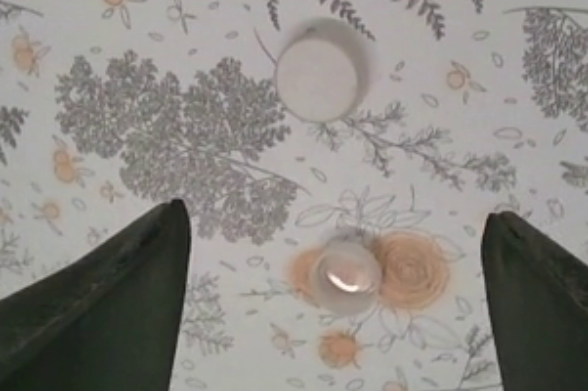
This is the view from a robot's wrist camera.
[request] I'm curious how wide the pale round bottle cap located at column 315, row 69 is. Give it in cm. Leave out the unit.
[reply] 3.6
